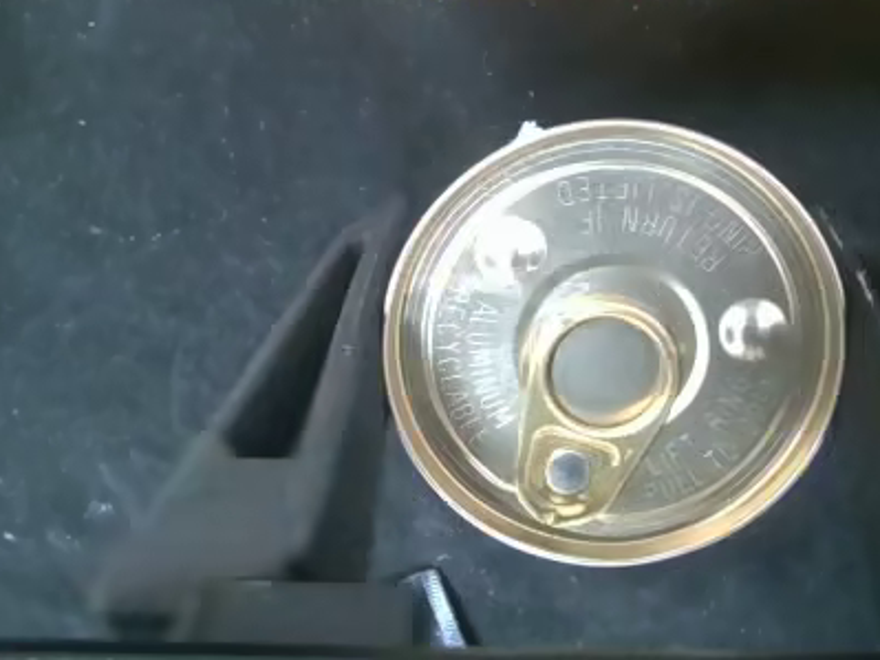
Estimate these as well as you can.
For my lab report, what is the width of the can located at [616, 343]?
1) 71 millimeters
2) 109 millimeters
Answer: 1
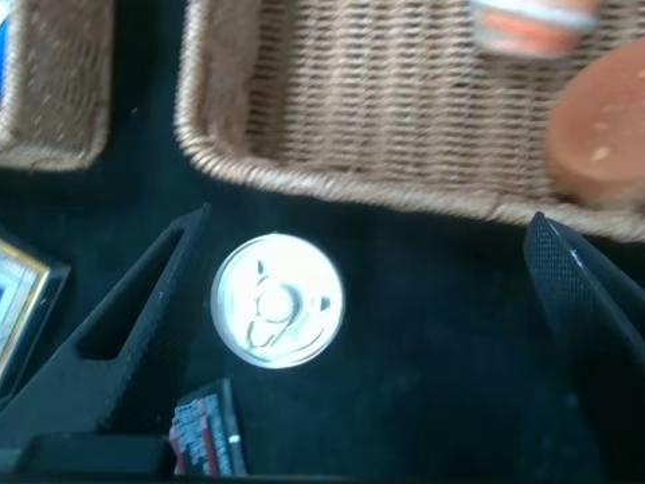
For my lab report, what is the width of the silver-topped tin can located at [274, 301]?
1) 66 millimeters
2) 33 millimeters
3) 8 millimeters
4) 16 millimeters
Answer: 1
